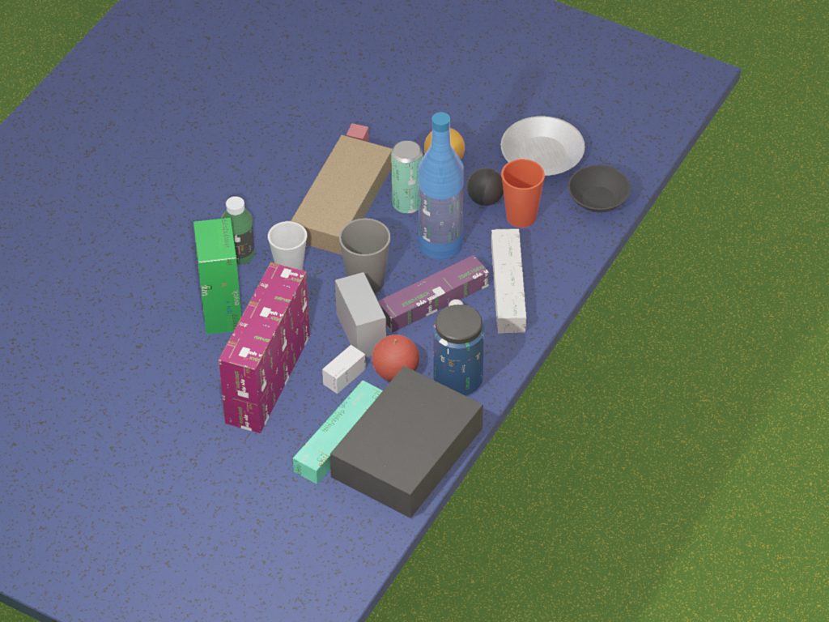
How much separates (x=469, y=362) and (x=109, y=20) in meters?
1.138

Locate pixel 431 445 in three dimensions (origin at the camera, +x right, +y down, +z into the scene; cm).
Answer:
(2.6, 21.3, 394.0)

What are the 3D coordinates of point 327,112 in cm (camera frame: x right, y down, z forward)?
(-15.8, -36.0, 453.0)

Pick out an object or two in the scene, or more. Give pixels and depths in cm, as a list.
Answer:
- ball (485, 186): 432.4 cm

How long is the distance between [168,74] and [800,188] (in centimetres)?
162.8

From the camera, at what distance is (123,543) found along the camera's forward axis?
12.783 feet

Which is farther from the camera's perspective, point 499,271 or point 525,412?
point 525,412

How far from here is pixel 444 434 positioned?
3.955 metres

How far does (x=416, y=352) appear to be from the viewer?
13.385ft

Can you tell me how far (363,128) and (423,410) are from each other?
0.684 meters

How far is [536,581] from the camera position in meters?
4.850

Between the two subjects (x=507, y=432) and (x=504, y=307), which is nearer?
(x=504, y=307)

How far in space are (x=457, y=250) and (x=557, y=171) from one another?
0.256 meters

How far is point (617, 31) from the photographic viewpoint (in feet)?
15.317

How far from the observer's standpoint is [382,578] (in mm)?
3848

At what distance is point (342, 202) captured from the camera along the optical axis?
431.7cm

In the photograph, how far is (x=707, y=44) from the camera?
586.2 centimetres

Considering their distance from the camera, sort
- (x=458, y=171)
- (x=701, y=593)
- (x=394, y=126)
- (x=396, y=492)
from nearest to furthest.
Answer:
(x=396, y=492) < (x=458, y=171) < (x=394, y=126) < (x=701, y=593)
